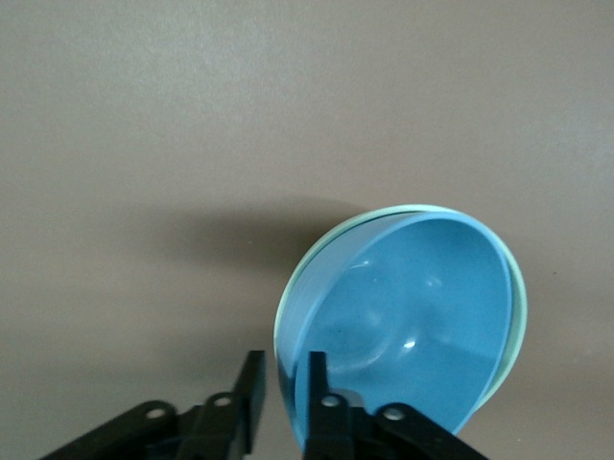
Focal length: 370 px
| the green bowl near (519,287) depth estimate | 0.22m |
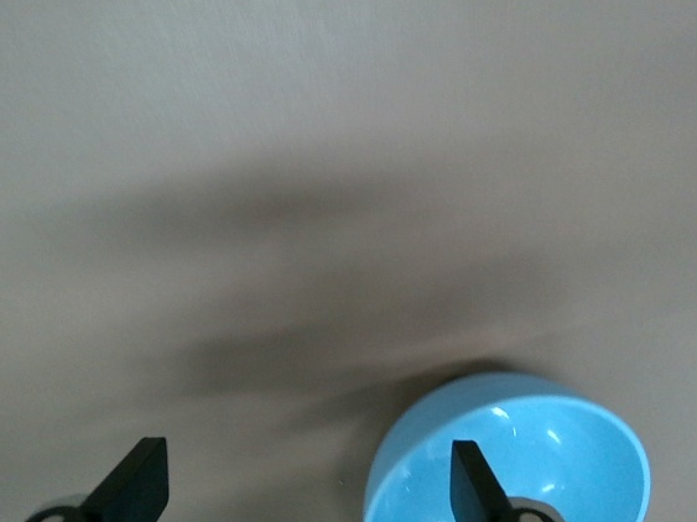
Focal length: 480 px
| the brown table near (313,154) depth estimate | 0.21m |
